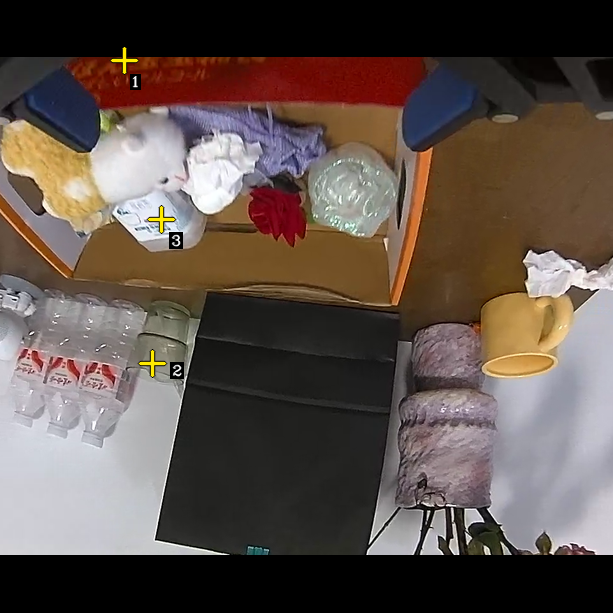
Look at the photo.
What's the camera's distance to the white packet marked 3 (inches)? 14.9 inches
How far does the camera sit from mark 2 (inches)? 24.8 inches
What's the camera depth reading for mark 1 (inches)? 9.8 inches
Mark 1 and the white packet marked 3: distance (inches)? 6.0 inches
